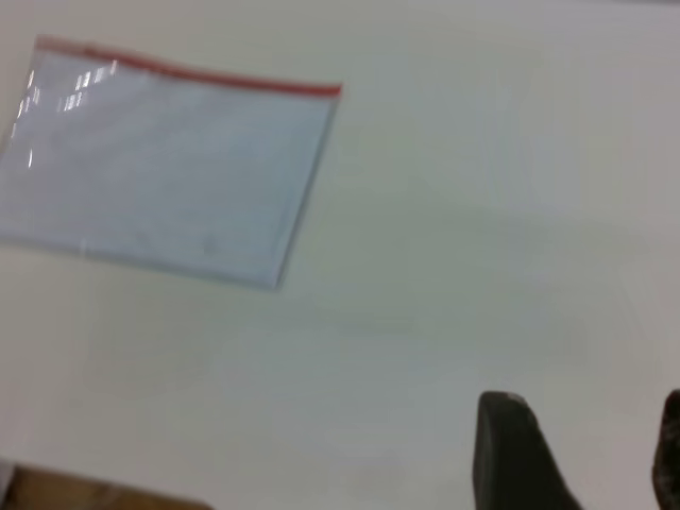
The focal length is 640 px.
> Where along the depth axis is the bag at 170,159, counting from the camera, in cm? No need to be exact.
It's about 61 cm away.
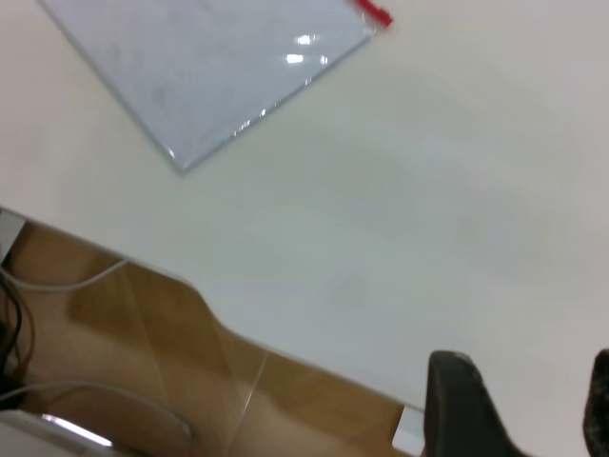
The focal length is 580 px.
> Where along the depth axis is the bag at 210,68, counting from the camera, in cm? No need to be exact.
It's about 52 cm away.
